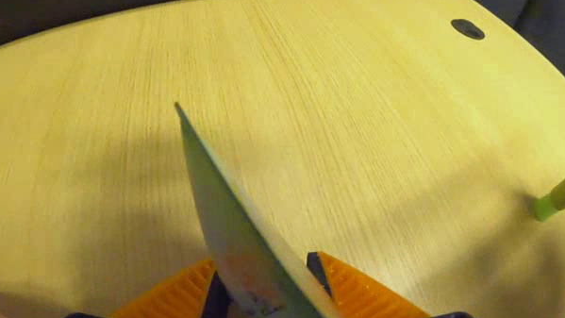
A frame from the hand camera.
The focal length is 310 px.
shallower of the surface at (x=347, y=183) and the surface at (x=407, y=37) - The surface at (x=347, y=183).
estimated depth of the surface at (x=497, y=133) - 0.238 meters.
estimated depth of the surface at (x=427, y=176) - 0.209 meters.
distance from the surface at (x=407, y=37) to the surface at (x=427, y=176) - 0.200 meters.
the surface at (x=170, y=295) depth - 0.106 meters.
